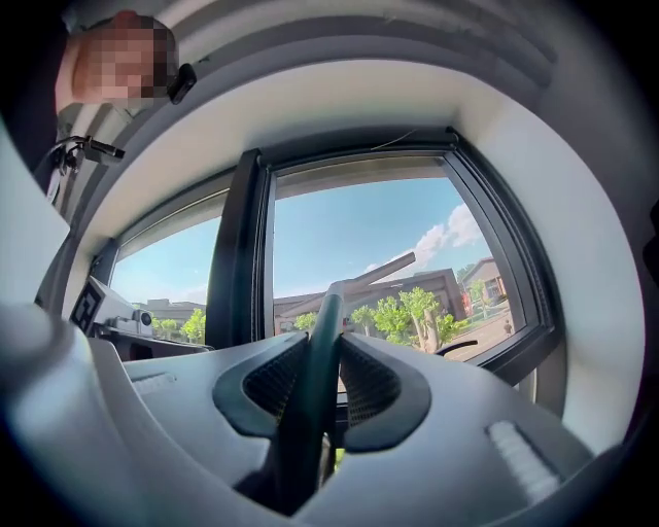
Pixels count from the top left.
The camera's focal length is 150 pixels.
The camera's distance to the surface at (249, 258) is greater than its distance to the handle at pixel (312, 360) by 26.3 centimetres.
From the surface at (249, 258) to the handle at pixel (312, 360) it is 32.4 centimetres.
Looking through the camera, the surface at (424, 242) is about 48.7 centimetres away.
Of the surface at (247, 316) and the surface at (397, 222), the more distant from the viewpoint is the surface at (397, 222).
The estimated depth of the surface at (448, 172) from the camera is 52.8 centimetres.
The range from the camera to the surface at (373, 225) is 52.8 centimetres.
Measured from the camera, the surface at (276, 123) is 43.9 centimetres away.
